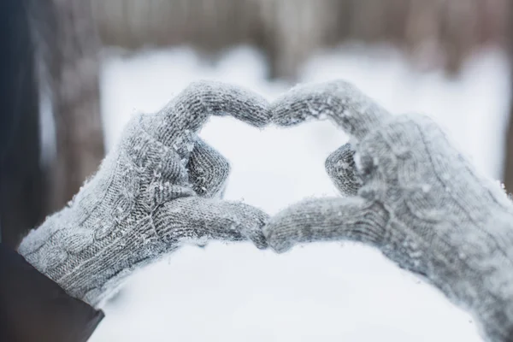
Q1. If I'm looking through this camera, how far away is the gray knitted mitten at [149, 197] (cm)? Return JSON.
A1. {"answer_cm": 39.8}

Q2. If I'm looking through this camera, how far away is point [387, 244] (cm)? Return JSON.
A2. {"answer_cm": 36.7}

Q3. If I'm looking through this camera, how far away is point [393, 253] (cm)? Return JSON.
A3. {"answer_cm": 37.0}

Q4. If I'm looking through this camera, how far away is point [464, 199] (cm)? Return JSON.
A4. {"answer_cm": 36.2}

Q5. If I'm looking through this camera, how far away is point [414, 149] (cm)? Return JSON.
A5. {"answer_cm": 36.3}

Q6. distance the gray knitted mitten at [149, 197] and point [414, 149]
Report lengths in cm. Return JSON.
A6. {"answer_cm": 16.3}

